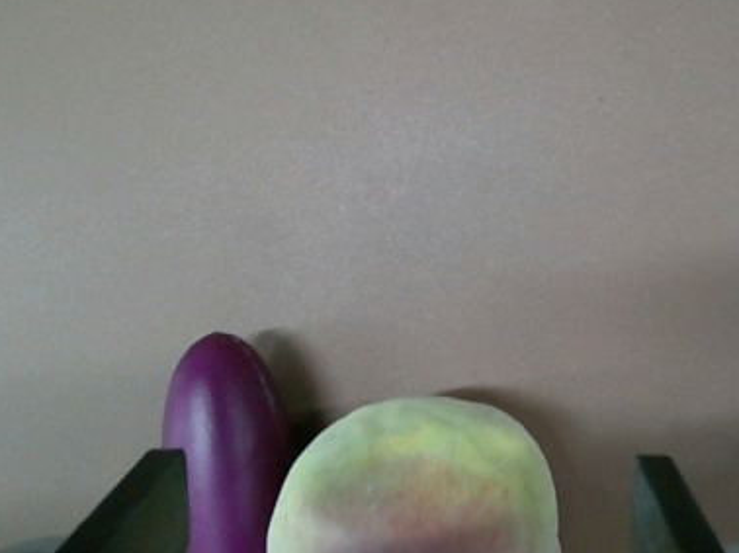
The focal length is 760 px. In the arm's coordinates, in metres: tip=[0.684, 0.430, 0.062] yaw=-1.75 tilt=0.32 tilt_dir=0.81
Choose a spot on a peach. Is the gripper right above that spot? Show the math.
Peach: at (411, 544)
Where the gripper would land: (432, 457)
Error right in the picture: about -0.002 m
Error up in the picture: about -0.017 m
Picture right, in the arm's axes = (cos(yaw), sin(yaw)) = (cos(-1.75), sin(-1.75)) = (-0.178, -0.984)
Picture up, in the arm's axes = (-sin(yaw), cos(yaw)) = (0.984, -0.178)
Move = error right * picture right + error up * picture up = -0.002 * (-0.178, -0.984) + (-0.017) * (0.984, -0.178) = (-0.016, 0.005) m
Target = tip + move = (0.684, 0.430) + (-0.016, 0.005) = (0.668, 0.435) m
Distance to move = sqrt((-0.016)^2 + 0.005^2) = 0.017 m
Lined up (within 0.02 m)? 0.017 < 0.02, so yes
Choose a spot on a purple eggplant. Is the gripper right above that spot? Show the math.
Purple eggplant: at (223, 407)
Where the gripper would land: (432, 457)
Error right in the picture: about -0.068 m
Error up in the picture: about 0.004 m
Picture right, in the arm's axes = (cos(yaw), sin(yaw)) = (cos(-1.75), sin(-1.75)) = (-0.178, -0.984)
Picture up, in the arm's axes = (-sin(yaw), cos(yaw)) = (0.984, -0.178)
Move = error right * picture right + error up * picture up = -0.068 * (-0.178, -0.984) + 0.004 * (0.984, -0.178) = (0.016, 0.066) m
Target = tip + move = (0.684, 0.430) + (0.016, 0.066) = (0.700, 0.496) m
Distance to move = sqrt(0.016^2 + 0.066^2) = 0.068 m
Lined up (within 0.02 m)? 0.068 >= 0.02, so no
